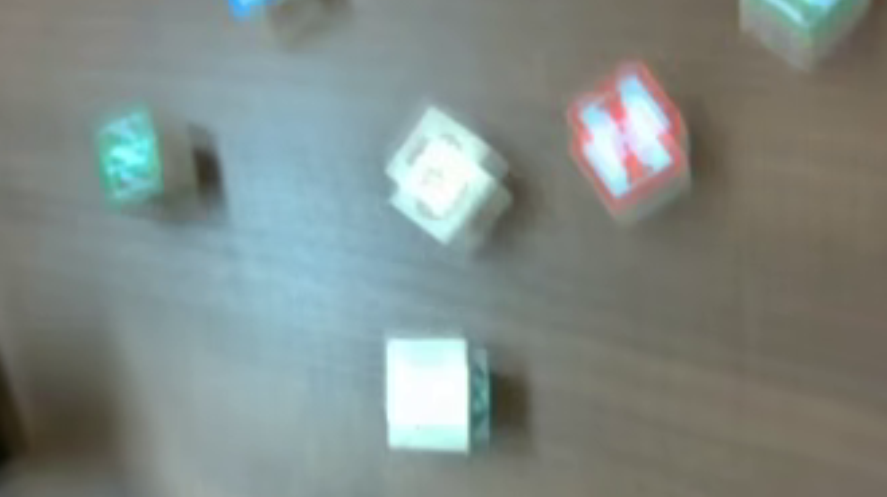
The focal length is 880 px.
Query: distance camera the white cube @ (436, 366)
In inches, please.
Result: 12.1
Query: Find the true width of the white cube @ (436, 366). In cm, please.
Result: 3.5
